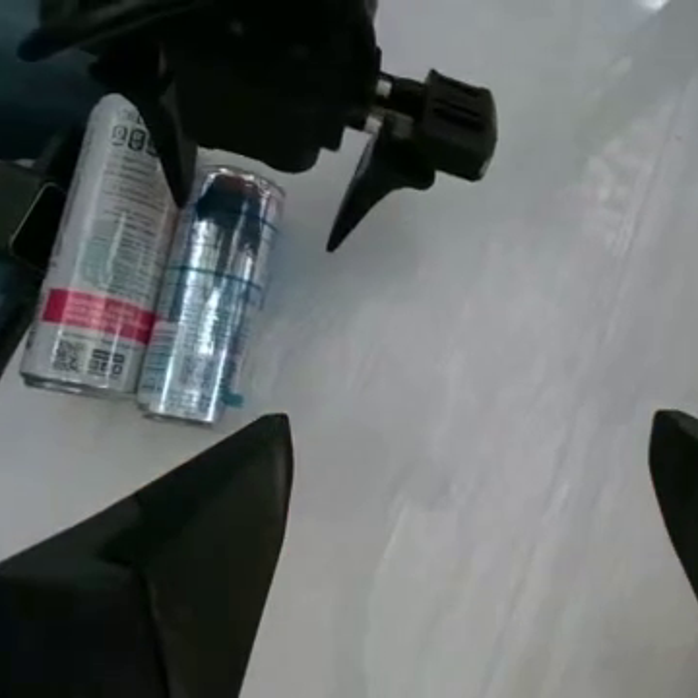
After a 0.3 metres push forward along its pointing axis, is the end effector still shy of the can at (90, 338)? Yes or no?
No
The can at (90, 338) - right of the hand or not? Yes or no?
No
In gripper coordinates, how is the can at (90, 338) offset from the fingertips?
0.164 metres left; 0.044 metres down; 0.187 metres forward
